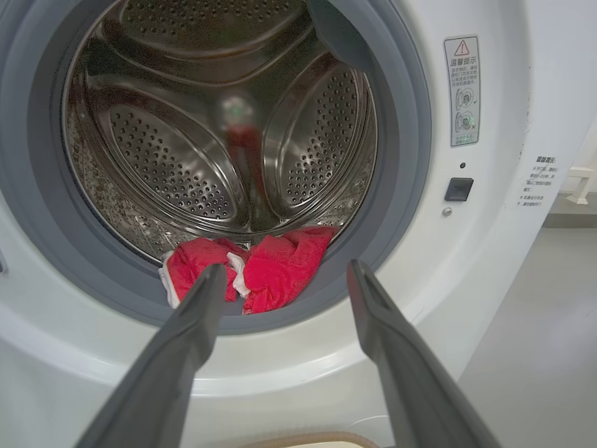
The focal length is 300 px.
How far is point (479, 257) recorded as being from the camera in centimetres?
30.1

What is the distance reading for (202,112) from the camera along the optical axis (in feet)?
1.86

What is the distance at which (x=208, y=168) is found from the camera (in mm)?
620

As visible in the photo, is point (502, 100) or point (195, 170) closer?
point (502, 100)

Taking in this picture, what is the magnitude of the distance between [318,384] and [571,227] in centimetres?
159.1

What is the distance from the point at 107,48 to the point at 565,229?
1775 mm

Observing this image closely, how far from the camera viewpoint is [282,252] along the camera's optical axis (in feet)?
1.21

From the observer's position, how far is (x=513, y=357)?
0.71 meters

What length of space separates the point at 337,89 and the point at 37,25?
0.46m

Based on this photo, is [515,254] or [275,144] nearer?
[515,254]

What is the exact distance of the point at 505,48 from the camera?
0.23 m

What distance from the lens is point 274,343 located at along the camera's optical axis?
340mm

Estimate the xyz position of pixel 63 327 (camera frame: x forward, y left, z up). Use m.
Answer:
(0.282, 0.230, -0.101)

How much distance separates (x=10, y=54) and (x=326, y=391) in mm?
428

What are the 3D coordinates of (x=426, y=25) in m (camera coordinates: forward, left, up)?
(0.216, -0.091, 0.140)

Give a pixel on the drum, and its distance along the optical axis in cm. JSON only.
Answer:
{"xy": [178, 155], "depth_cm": 60.5}

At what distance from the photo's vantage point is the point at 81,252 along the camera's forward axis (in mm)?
257

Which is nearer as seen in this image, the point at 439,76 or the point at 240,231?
the point at 439,76

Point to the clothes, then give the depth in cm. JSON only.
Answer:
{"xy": [278, 267], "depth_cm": 34.4}
